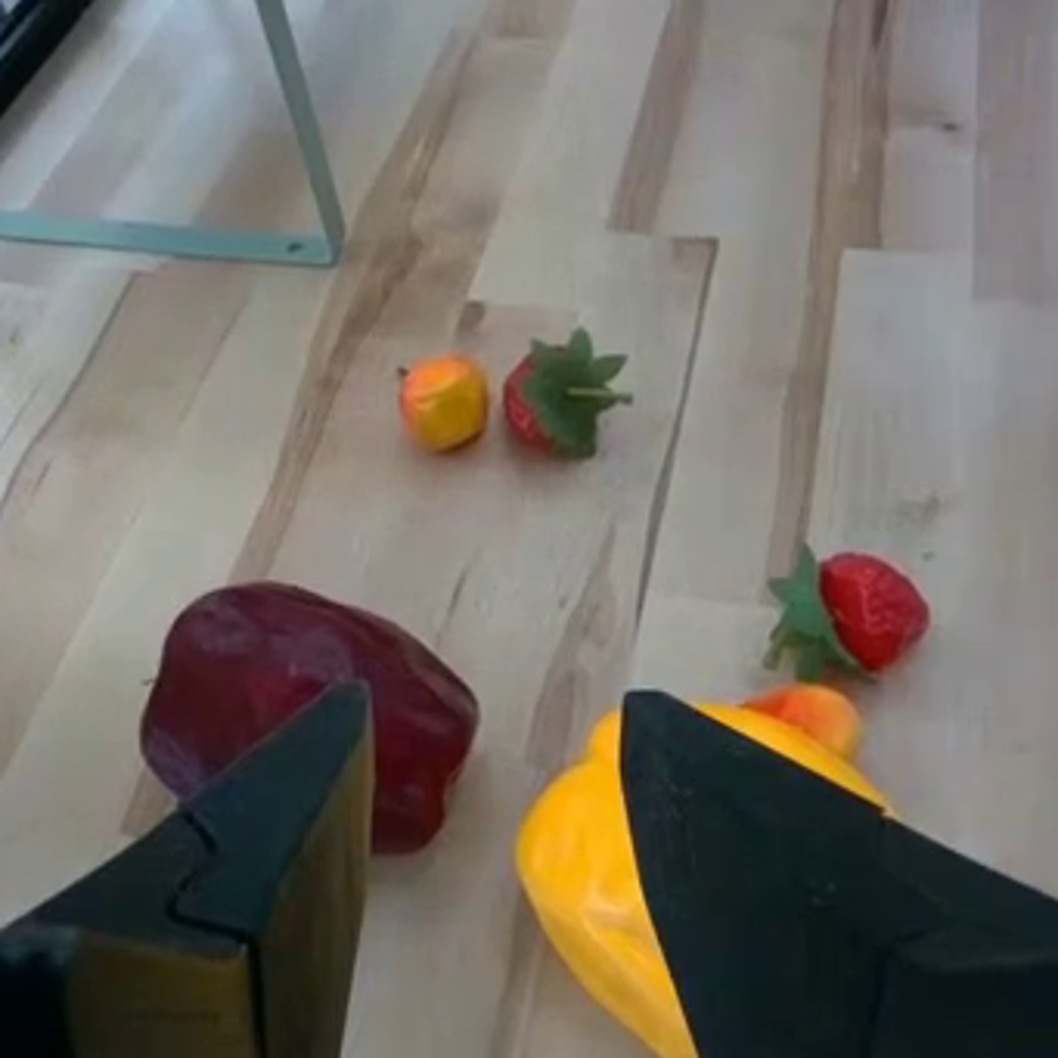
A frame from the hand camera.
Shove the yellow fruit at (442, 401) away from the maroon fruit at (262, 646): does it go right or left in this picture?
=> right
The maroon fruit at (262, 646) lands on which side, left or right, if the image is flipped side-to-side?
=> right
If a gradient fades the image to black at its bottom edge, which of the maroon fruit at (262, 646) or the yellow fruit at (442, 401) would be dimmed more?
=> the maroon fruit
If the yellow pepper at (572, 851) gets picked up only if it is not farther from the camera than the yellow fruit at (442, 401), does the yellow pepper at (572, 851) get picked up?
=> yes
